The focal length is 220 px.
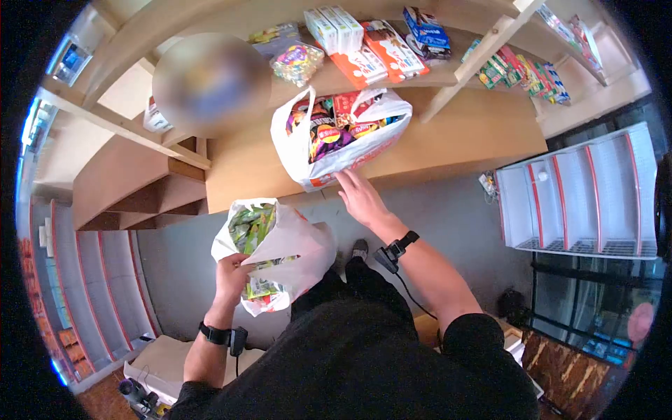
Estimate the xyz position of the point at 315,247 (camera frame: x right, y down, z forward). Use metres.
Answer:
(-0.082, 0.106, 0.587)

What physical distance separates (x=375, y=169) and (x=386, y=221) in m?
0.512

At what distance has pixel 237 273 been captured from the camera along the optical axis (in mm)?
399

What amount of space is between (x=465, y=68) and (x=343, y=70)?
0.351 m

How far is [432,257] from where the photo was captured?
415 millimetres

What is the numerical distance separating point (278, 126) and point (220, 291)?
1.360 feet

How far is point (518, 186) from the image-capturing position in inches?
57.43

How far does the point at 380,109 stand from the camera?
1.579 ft

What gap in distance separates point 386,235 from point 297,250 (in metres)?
0.237

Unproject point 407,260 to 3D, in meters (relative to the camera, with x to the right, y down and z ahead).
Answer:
(0.139, 0.114, 0.450)

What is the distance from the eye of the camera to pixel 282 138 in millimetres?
512

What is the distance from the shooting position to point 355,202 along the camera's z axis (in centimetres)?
48.6

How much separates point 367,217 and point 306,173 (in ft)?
0.637

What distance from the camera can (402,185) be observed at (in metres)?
2.249

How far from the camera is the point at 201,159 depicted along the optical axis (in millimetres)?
713

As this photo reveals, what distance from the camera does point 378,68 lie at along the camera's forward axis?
1.526ft

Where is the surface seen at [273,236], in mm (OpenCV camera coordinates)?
(-184, 71, 531)
